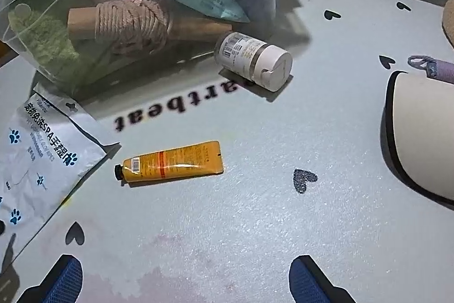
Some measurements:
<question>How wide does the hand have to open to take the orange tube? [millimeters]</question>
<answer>Just about 30 mm.</answer>
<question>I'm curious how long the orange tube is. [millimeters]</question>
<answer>Roughly 113 mm at its longest.</answer>
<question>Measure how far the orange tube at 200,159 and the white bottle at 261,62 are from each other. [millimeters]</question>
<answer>~120 mm</answer>
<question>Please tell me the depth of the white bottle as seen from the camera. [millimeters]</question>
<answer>The camera is 265 mm from the white bottle.</answer>
